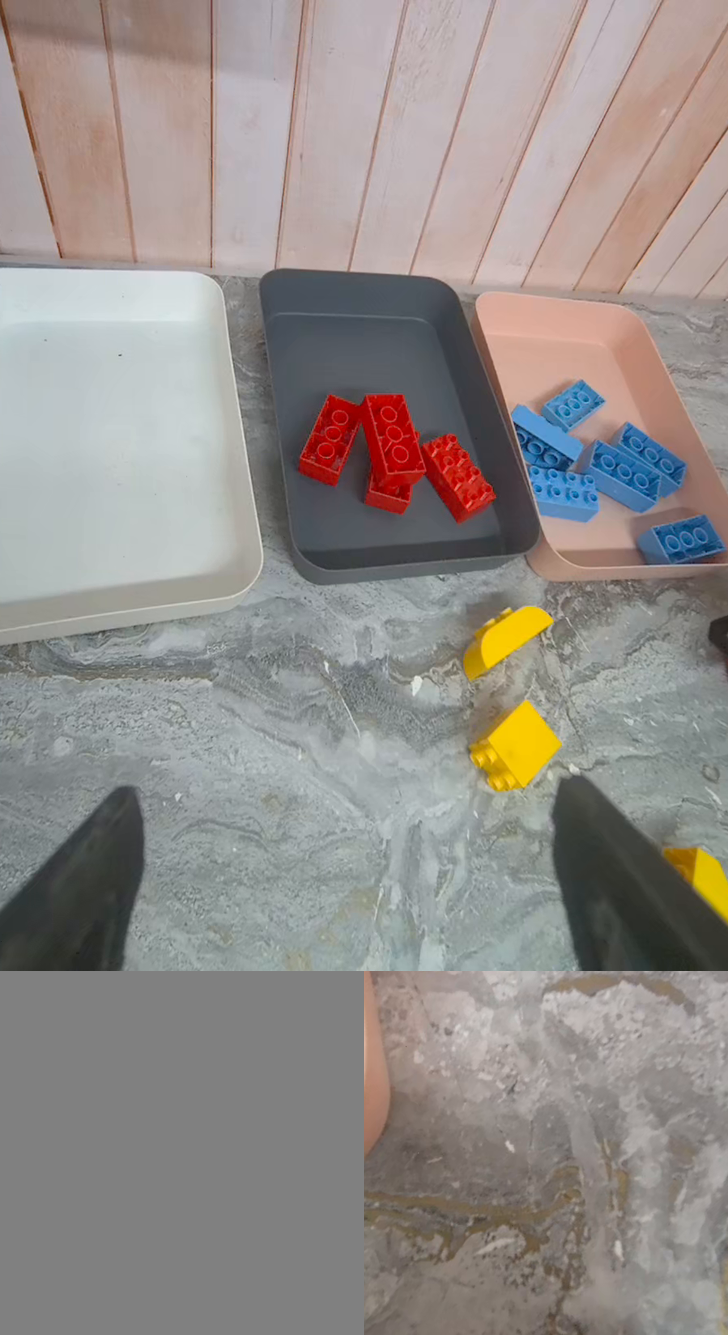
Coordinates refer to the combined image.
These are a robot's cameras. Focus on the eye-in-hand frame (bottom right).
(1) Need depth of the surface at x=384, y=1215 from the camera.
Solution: around 9.5 cm
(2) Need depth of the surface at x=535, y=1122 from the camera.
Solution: around 10.1 cm
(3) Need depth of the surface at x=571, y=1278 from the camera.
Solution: around 10.2 cm
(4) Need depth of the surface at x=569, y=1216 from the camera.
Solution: around 10.2 cm
